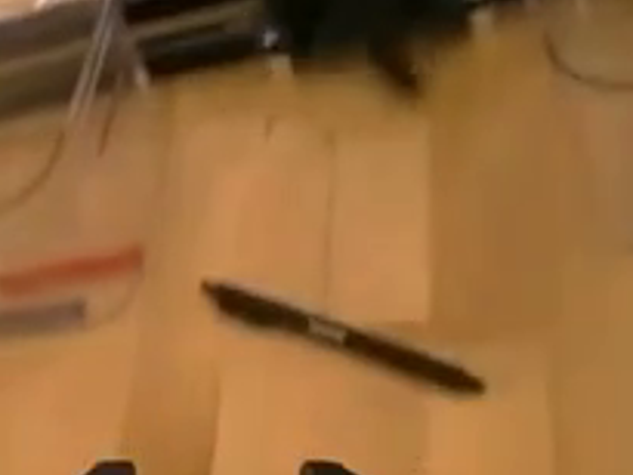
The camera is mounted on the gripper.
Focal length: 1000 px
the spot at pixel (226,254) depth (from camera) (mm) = 503
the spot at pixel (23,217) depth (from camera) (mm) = 564
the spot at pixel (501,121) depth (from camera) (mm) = 507
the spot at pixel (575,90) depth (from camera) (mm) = 505
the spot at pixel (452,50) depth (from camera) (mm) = 545
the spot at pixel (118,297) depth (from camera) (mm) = 505
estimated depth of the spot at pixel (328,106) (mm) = 548
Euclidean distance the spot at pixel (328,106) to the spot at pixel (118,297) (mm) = 151
